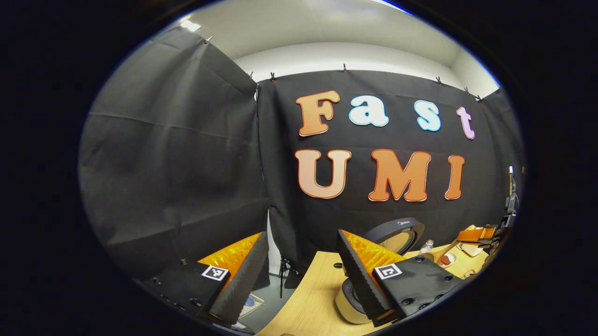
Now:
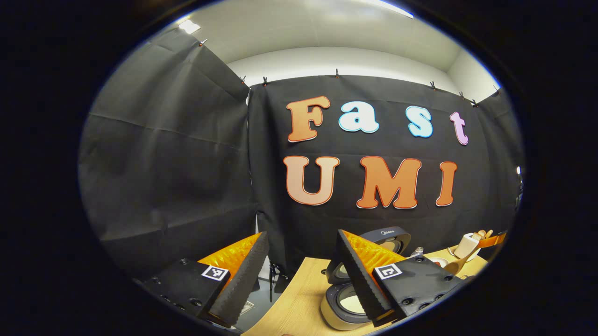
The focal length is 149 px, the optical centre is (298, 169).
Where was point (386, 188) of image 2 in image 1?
[397, 181]
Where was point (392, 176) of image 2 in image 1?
[402, 169]
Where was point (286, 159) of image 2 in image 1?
[297, 153]
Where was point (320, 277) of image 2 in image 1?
[333, 271]
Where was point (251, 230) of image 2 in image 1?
[262, 226]
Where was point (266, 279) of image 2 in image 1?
[276, 274]
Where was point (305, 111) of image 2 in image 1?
[315, 105]
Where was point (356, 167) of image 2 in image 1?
[368, 160]
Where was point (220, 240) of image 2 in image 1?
[233, 236]
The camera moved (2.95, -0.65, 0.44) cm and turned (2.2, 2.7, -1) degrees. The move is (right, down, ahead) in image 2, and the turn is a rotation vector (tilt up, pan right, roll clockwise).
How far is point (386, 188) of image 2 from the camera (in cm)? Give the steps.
Same point in image 1: (397, 181)
Lens distortion: too large to triangulate
Estimated depth ≈ 69.6 cm
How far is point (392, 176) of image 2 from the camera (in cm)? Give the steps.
Same point in image 1: (402, 169)
Lens distortion: too large to triangulate
Estimated depth ≈ 68.9 cm
